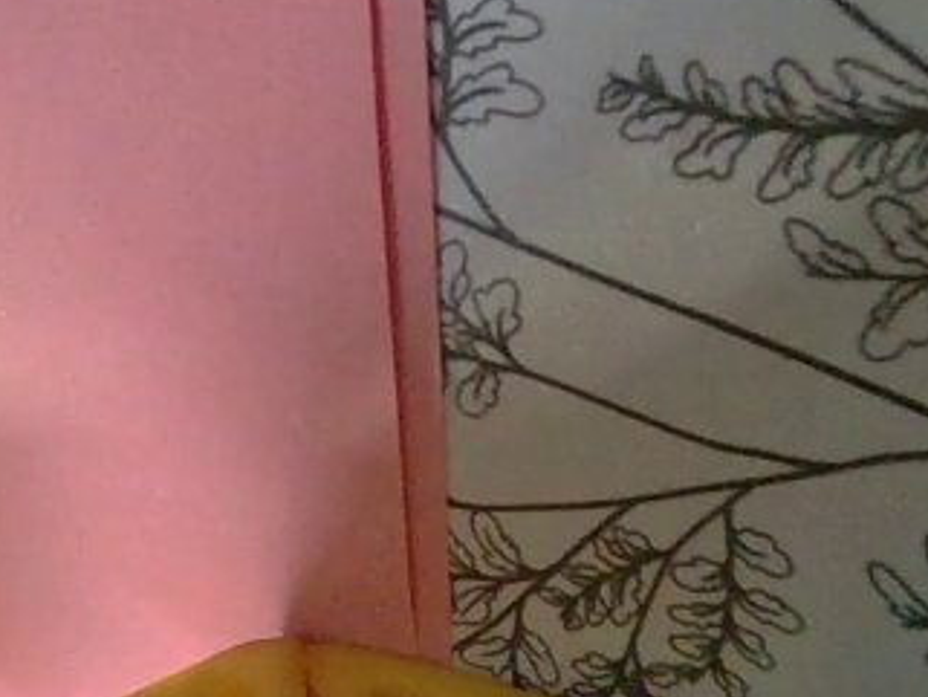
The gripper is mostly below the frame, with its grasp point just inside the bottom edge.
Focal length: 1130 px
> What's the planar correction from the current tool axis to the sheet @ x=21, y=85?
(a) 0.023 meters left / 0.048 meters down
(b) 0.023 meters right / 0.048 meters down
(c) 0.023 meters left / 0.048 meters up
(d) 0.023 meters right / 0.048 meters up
c
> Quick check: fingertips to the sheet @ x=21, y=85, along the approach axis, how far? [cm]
1.1 centimeters
